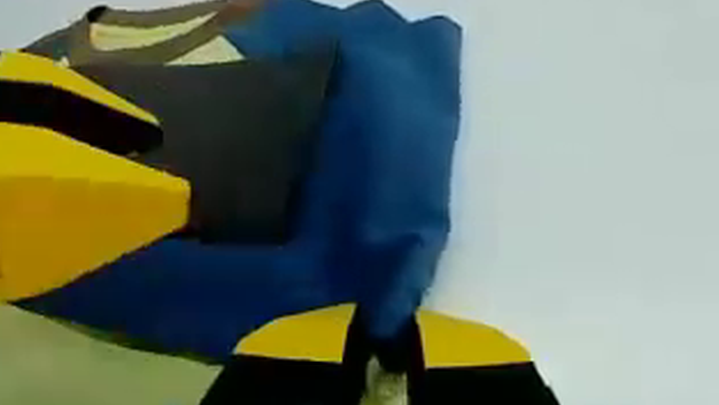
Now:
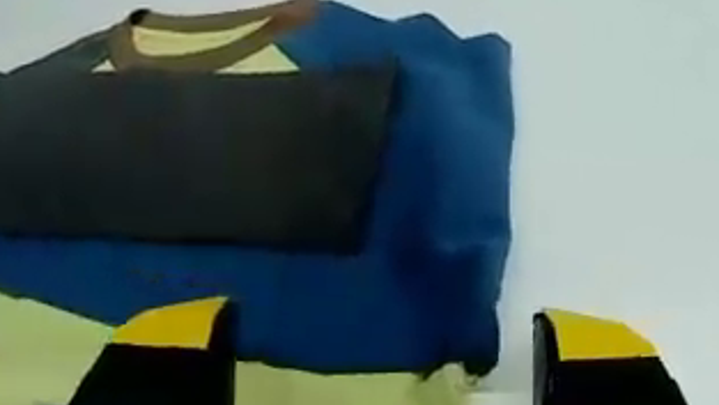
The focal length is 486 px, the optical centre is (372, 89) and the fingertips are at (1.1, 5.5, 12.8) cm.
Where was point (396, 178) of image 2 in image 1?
[328, 165]
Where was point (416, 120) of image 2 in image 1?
[353, 105]
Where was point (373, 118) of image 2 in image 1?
[309, 104]
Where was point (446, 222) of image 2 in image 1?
[377, 210]
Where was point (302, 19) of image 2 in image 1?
[251, 9]
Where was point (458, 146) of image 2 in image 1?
[394, 130]
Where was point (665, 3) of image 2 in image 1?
out of view
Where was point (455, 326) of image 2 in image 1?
[381, 320]
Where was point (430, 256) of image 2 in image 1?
[359, 246]
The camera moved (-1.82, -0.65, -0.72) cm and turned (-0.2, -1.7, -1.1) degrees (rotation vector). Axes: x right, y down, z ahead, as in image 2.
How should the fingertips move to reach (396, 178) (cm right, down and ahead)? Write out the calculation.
Match in image 1: (328, 165)
Lens distortion: small
Without the rotation = (328, 165) rotated by (0.2, 1.7, 1.1) degrees = (341, 162)
Parallax in x = 341 - 396 = -55 px
Pixels from centre = 341 - 372 = -31 px
Depth = (focal length × move right - pixels from centre × move ahead) / parallax = (486 × (-1.82) - (-31) × (-0.72)) / (-55) = (-884.52 - 22.32) / (-55) = -906.84 / (-55) = 16.5 cm
Right of the camera = (x - centre x) × depth / focal length = (396 - 372) × 16.5 / 486 = 0.8 cm
Down from the camera = (y - centre y) × depth / focal length = (178 - 89) × 16.5 / 486 = 3.0 cm
From the fingertips = (right, down, depth) - fingertips = (0.8, 3.0, 16.5) - (1.1, 5.5, 12.8) = (-0.3, -2.5, 3.7) cm
Between the fingers? no
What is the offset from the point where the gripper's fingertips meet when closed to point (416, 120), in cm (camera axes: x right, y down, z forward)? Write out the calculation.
Match in image 1: (353, 105)
Lens distortion: small
Without the rotation = (353, 105) rotated by (0.2, 1.7, 1.1) degrees = (367, 103)
Parallax in x = 367 - 416 = -49 px
Pixels from centre = 367 - 372 = -5 px
Depth = (focal length × move right - pixels from centre × move ahead) / parallax = (486 × (-1.82) - (-5) × (-0.72)) / (-49) = (-884.52 - 3.6) / (-49) = -888.12 / (-49) = 18.1 cm
Right of the camera = (x - centre x) × depth / focal length = (416 - 372) × 18.1 / 486 = 1.6 cm
Down from the camera = (y - centre y) × depth / focal length = (120 - 89) × 18.1 / 486 = 1.2 cm
From the fingertips = (right, down, depth) - fingertips = (1.6, 1.2, 18.1) - (1.1, 5.5, 12.8) = (0.5, -4.3, 5.3) cm
Between the fingers? no
